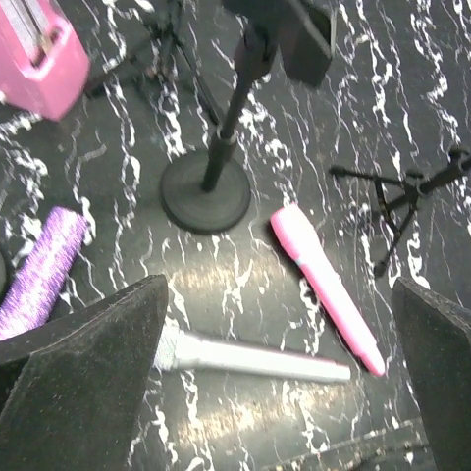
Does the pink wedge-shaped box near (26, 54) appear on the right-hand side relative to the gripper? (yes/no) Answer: No.
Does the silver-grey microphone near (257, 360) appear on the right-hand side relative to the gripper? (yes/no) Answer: No.
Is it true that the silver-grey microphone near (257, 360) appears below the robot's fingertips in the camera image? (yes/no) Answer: Yes.
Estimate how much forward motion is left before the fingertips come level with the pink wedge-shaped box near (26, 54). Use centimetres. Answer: About 29.5 centimetres, forward only.
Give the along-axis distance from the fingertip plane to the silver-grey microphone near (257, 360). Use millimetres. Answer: Roughly 83 millimetres.
